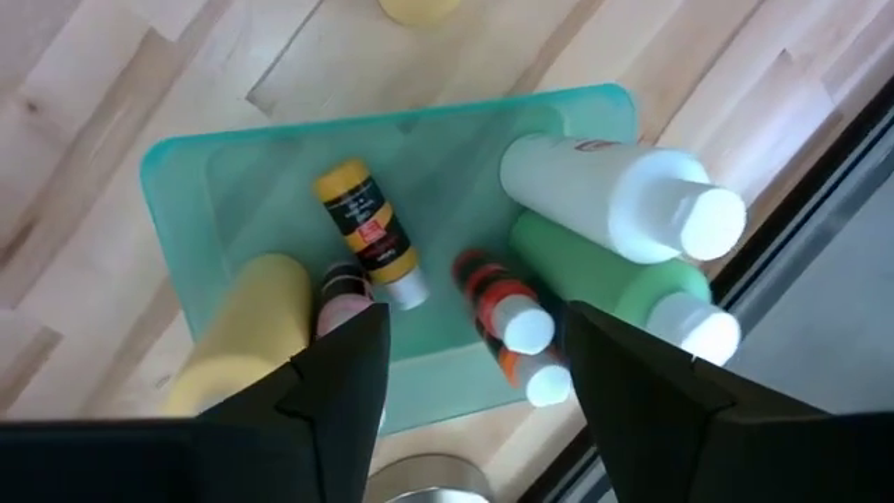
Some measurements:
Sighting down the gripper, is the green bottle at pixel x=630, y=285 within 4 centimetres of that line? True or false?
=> False.
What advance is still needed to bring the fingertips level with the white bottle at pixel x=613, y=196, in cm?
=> Close to 7.9 centimetres.
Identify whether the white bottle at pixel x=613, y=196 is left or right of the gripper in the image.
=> Should be right.
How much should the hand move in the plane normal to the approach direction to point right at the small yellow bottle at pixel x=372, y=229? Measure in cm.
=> It's 5.3 centimetres left and 2.8 centimetres down in the gripper's frame.
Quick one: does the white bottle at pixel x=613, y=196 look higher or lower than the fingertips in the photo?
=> In the photo, the white bottle at pixel x=613, y=196 appears higher than the fingertips.
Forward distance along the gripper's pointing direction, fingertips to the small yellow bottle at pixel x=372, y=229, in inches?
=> Around 6.2 inches to go.
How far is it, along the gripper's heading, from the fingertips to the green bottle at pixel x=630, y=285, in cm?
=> Around 8.4 centimetres forward.
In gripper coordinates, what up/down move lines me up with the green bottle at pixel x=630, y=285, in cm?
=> For the arm to point straight at the green bottle at pixel x=630, y=285, its up/down shift in the gripper frame is 2.9 centimetres down.
